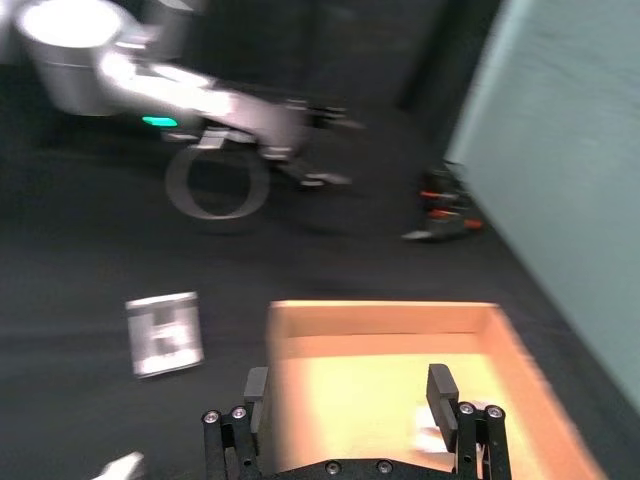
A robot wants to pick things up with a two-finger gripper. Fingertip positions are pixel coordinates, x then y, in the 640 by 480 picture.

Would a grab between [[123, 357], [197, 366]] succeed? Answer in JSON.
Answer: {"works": false, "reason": "slips"}

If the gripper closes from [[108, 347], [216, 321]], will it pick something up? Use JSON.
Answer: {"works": true}

